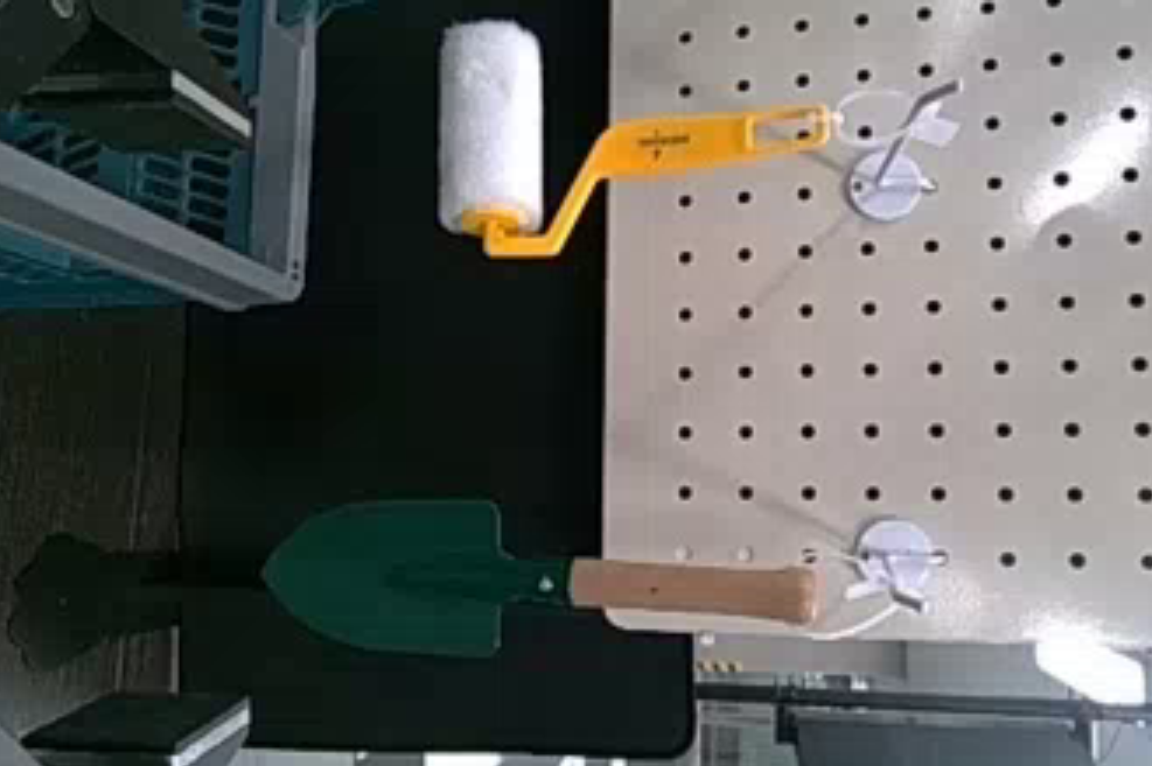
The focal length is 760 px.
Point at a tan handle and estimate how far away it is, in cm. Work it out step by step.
Location: (772, 596)
Edges: (571, 587), (816, 597)
Span in the image = sqrt((816 - 571)**2 + (597 - 587)**2) = 245 px
Physical span ~ 8.8 cm
Distance = focal length * physical span / span in the image = 760 * 8.8 / 245 = 27.3 cm
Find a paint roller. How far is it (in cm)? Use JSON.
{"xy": [656, 148], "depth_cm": 30.1}
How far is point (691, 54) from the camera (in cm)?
38.4
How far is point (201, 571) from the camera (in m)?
0.43
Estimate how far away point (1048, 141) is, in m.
0.35
